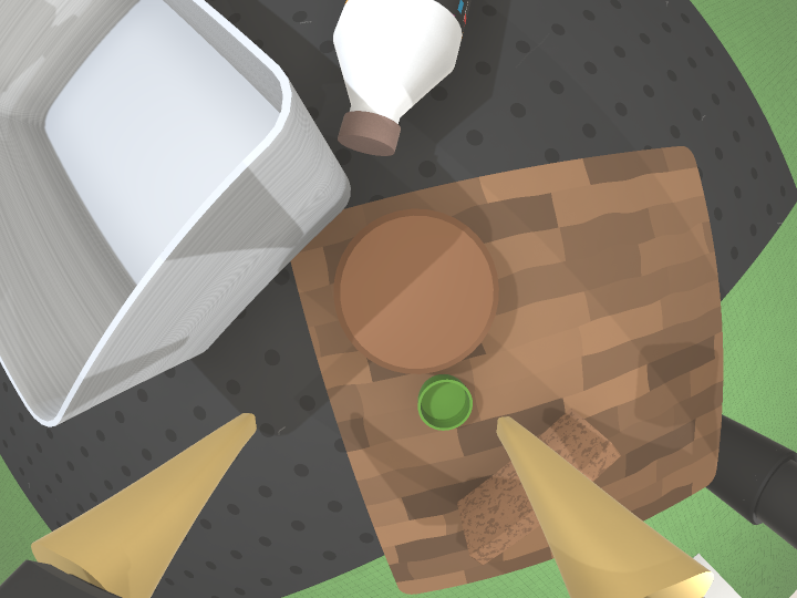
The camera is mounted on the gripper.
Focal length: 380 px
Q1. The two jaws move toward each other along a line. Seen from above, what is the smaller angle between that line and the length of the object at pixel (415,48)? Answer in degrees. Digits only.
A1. 76

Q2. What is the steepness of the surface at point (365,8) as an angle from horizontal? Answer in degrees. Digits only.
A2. 26

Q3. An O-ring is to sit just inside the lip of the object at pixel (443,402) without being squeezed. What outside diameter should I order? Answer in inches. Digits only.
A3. 1.1

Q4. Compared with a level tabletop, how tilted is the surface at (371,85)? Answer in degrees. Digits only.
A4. 31

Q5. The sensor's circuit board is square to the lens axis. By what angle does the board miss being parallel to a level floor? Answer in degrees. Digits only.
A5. 5

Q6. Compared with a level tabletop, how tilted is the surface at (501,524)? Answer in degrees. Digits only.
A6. 90

